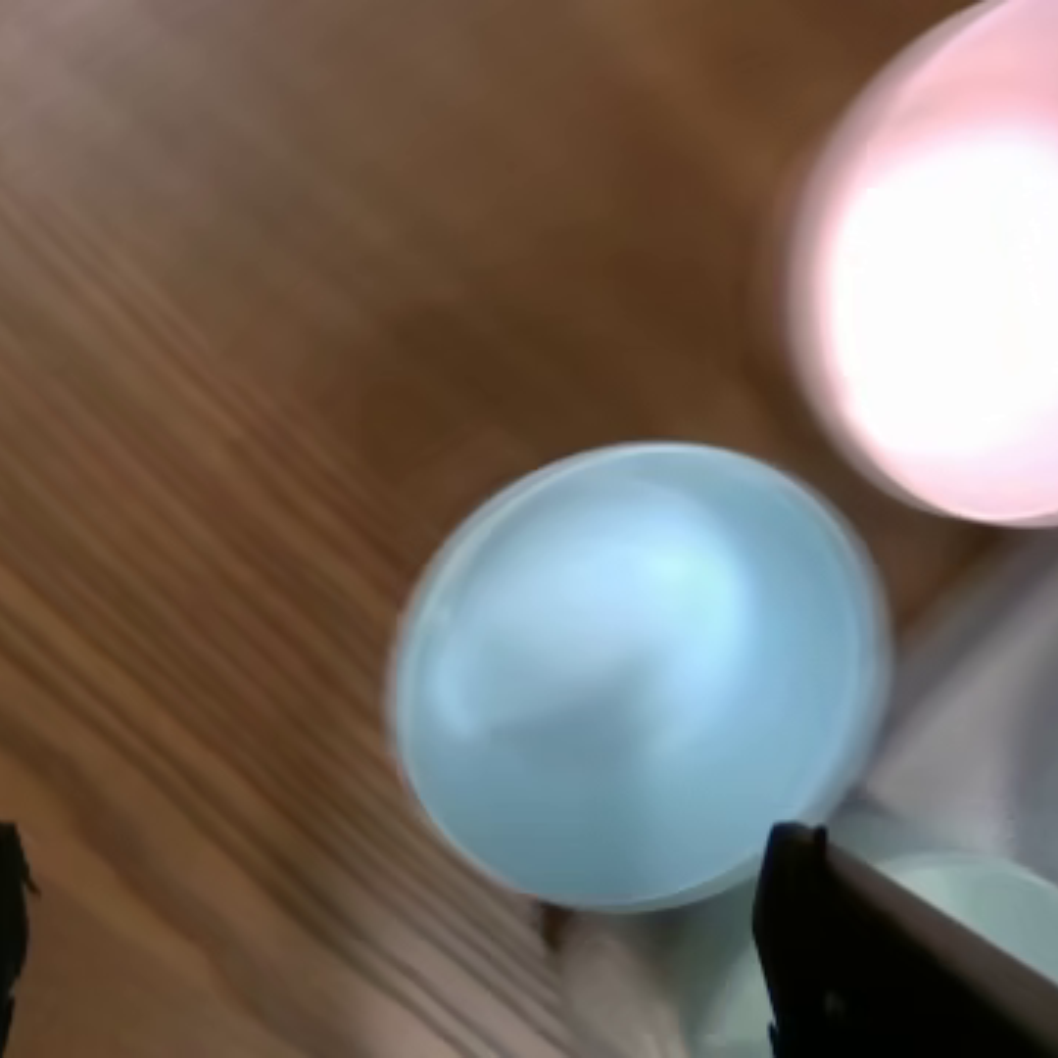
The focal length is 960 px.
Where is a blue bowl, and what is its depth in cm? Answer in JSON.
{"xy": [642, 665], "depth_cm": 27.7}
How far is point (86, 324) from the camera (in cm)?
24.1
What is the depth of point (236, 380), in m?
0.248
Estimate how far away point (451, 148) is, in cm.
24.1
